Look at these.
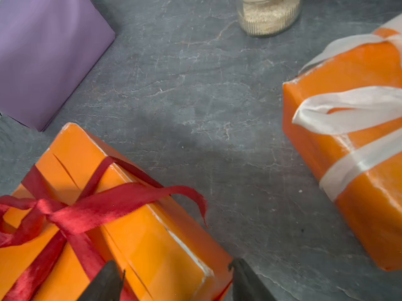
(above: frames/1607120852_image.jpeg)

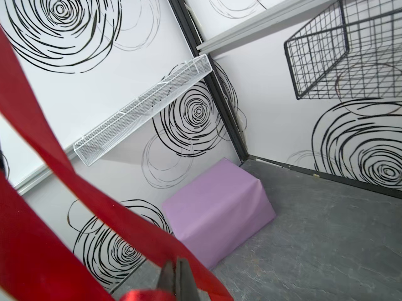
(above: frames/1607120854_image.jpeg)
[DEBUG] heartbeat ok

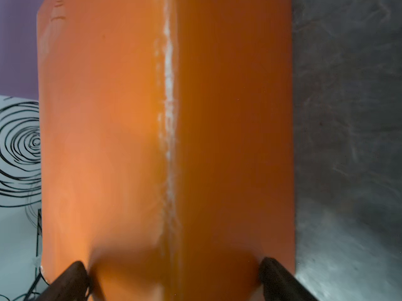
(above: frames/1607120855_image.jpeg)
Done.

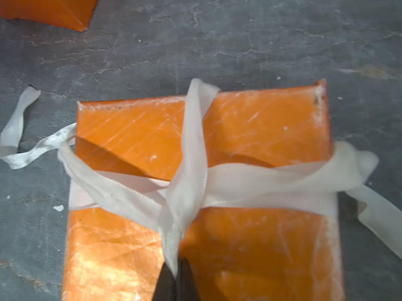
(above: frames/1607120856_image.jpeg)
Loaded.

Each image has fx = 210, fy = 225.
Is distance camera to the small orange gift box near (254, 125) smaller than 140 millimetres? Yes.
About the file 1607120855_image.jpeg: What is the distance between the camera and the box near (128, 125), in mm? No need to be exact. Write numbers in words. Seventy millimetres.
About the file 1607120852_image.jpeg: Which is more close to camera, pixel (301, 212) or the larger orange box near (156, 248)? The larger orange box near (156, 248).
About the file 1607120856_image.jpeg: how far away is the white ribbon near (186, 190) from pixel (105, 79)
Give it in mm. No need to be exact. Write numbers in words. One hundred seventy-one millimetres.
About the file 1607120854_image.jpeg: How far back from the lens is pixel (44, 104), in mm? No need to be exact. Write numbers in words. Four hundred ninety-eight millimetres.
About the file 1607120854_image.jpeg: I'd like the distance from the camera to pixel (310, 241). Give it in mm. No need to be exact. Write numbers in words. Four hundred ninety-seven millimetres.
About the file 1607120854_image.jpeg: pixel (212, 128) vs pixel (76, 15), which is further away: Pixel (212, 128).
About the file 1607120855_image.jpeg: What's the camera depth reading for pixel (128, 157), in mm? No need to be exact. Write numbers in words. Seventy millimetres.
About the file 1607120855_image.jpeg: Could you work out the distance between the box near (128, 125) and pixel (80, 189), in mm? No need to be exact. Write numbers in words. Forty-nine millimetres.
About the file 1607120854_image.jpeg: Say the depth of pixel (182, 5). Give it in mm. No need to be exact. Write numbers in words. Six hundred forty-nine millimetres.
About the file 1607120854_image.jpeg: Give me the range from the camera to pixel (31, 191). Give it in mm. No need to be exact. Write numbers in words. Five hundred five millimetres.
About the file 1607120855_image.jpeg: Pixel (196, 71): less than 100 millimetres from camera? Yes.
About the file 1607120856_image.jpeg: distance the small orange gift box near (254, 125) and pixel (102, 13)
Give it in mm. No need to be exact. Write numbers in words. Two hundred twenty-one millimetres.
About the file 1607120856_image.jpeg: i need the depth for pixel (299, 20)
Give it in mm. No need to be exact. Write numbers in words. One hundred ninety-two millimetres.
